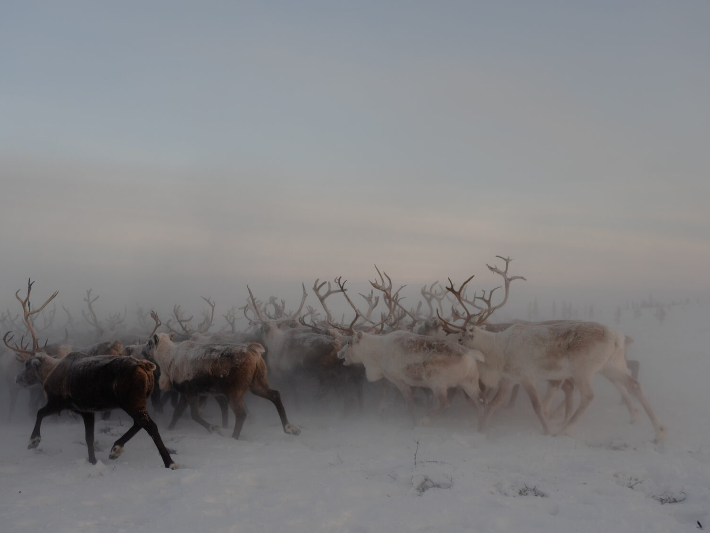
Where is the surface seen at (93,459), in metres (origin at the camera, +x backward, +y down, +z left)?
(-5.65, 2.40, 3.26)

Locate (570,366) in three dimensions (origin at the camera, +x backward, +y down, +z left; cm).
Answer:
(-662, 142, -303)

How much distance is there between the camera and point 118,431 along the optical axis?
7.46 m

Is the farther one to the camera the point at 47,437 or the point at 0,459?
the point at 47,437

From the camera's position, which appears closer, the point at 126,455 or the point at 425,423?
the point at 126,455

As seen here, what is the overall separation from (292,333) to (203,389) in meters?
3.00

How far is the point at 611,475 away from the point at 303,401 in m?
6.23

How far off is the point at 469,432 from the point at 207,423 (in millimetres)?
4068

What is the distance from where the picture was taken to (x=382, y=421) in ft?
26.6

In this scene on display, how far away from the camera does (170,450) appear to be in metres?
5.88

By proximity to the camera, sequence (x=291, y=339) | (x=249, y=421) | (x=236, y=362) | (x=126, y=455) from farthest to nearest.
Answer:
(x=291, y=339)
(x=249, y=421)
(x=236, y=362)
(x=126, y=455)

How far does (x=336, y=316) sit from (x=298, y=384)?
99.3 feet

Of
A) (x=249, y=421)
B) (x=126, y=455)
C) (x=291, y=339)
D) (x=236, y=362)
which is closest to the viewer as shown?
(x=126, y=455)

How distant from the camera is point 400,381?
25.9ft

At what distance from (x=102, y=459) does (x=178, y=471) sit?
1.61m

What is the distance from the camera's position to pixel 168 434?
23.7ft

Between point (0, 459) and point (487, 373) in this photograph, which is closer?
point (0, 459)

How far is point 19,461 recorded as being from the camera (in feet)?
18.6

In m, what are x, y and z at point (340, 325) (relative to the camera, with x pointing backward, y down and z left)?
(-10.33, 1.34, 0.34)

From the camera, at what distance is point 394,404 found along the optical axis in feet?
29.3

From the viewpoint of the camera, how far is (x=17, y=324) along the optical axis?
20669mm

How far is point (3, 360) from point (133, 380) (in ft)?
27.9

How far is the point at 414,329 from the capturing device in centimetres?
1095
